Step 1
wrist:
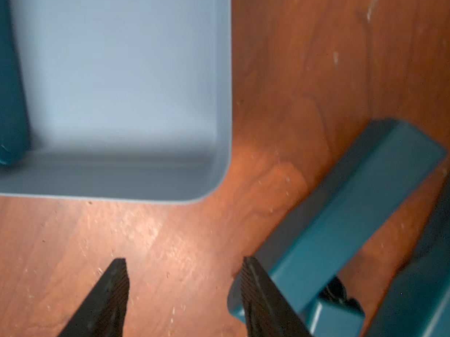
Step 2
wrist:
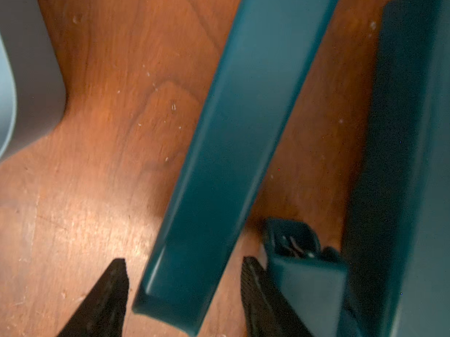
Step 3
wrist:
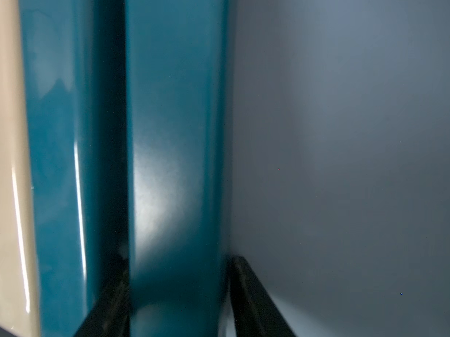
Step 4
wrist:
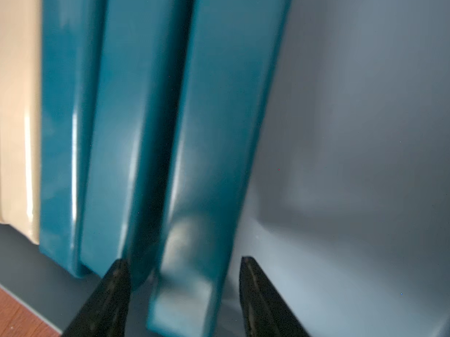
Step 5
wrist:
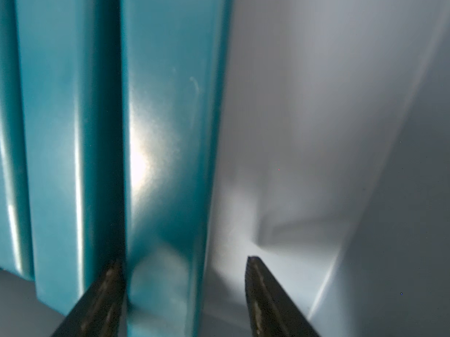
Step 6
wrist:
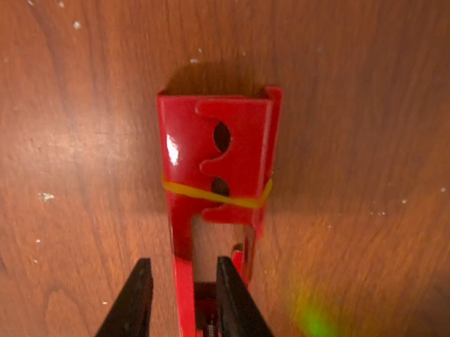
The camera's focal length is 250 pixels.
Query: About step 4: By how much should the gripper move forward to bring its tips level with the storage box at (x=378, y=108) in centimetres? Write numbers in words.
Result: Two centimetres.
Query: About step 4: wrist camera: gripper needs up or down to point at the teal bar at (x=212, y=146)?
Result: Up.
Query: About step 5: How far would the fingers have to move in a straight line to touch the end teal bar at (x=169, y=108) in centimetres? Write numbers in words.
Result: Six centimetres.
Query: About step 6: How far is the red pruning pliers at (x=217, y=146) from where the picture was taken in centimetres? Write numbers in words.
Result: Nine centimetres.
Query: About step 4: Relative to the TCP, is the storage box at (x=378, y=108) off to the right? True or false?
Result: True.
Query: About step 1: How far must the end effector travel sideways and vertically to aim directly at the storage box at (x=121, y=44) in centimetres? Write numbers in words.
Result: Five centimetres to the left, six centimetres up.
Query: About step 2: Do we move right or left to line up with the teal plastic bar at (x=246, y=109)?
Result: Right.
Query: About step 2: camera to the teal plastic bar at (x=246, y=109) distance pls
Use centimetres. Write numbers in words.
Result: Eight centimetres.
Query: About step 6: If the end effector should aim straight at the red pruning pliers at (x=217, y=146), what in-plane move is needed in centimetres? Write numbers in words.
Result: One centimetre to the right, five centimetres up.
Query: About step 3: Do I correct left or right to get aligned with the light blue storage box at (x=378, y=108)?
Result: Right.
